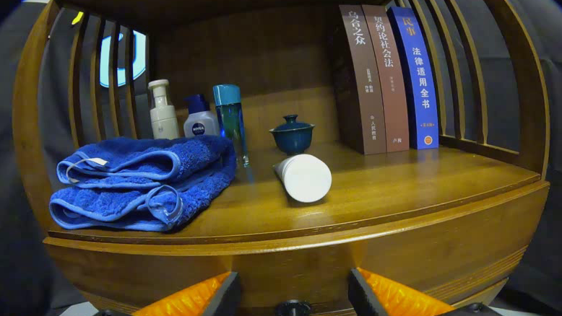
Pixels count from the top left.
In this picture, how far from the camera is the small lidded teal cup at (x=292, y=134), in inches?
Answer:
14.7 inches.
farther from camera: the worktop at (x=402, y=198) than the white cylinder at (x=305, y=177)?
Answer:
Nope.
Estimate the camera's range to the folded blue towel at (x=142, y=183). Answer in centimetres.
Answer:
16.3 centimetres.
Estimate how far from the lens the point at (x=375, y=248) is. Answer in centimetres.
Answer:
11.9 centimetres.
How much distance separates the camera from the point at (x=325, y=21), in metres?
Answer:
0.441 metres.
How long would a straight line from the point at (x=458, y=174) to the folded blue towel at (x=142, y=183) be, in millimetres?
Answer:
280 millimetres.
